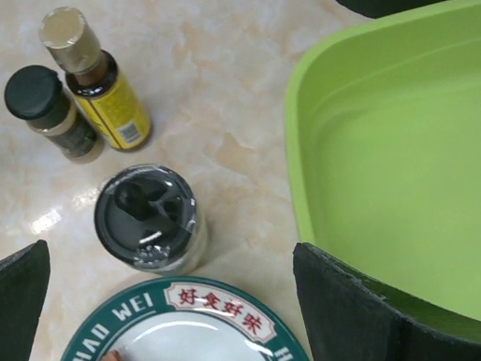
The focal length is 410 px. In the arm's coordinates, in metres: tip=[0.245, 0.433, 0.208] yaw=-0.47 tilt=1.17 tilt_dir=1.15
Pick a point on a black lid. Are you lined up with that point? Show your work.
Black lid: pixel (148, 215)
Spot straight below the gripper: (200, 287)
Offset right in the image ≈ -0.024 m
Offset up in the image ≈ 0.034 m
Image right, in the arm's axes = (cos(yaw), sin(yaw)) = (cos(-0.47), sin(-0.47)) = (0.892, -0.453)
Image up, in the arm's axes = (-sin(yaw), cos(yaw)) = (0.453, 0.892)
Move = offset right × image right + offset up × image up = -0.024 × (0.892, -0.453) + 0.034 × (0.453, 0.892) = (-0.006, 0.041) m
Target = tip + move = (0.245, 0.433) + (-0.006, 0.041) = (0.239, 0.474) m
Distance to move = √((-0.006)² + 0.041²) = 0.041 m
Lined up (within 0.02 m)? 0.041 ≥ 0.02, so no
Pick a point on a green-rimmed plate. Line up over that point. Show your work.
Green-rimmed plate: pixel (86, 353)
Spot straight below the gripper: (200, 287)
Offset right in the image ≈ -0.090 m
Offset up in the image ≈ -0.049 m
Image right, in the arm's axes = (cos(yaw), sin(yaw)) = (cos(-0.47), sin(-0.47)) = (0.892, -0.453)
Image up, in the arm's axes = (-sin(yaw), cos(yaw)) = (0.453, 0.892)
Move = offset right × image right + offset up × image up = -0.090 × (0.892, -0.453) + (-0.049) × (0.453, 0.892) = (-0.102, -0.003) m
Target = tip + move = (0.245, 0.433) + (-0.102, -0.003) = (0.143, 0.430) m
Distance to move = √((-0.102)² + (-0.003)²) = 0.102 m
Lined up to begin with (within 0.02 m)? 0.102 ≥ 0.02, so no
